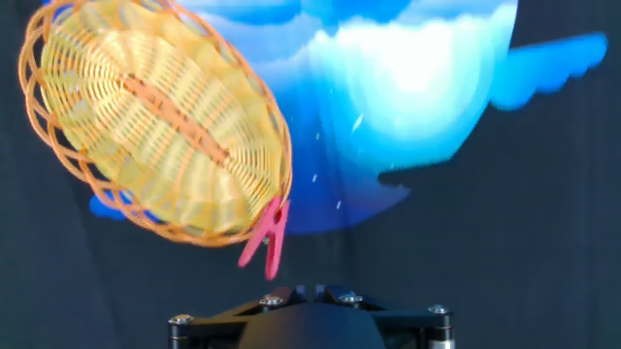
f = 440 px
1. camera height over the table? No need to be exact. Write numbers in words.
thirty-six centimetres
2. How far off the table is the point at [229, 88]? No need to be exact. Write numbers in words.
two centimetres
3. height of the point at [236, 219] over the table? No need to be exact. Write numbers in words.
two centimetres
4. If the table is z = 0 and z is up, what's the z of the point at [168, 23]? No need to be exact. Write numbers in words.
three centimetres
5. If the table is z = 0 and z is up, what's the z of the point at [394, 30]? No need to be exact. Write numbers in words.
zero centimetres
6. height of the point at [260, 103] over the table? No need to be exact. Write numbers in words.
three centimetres
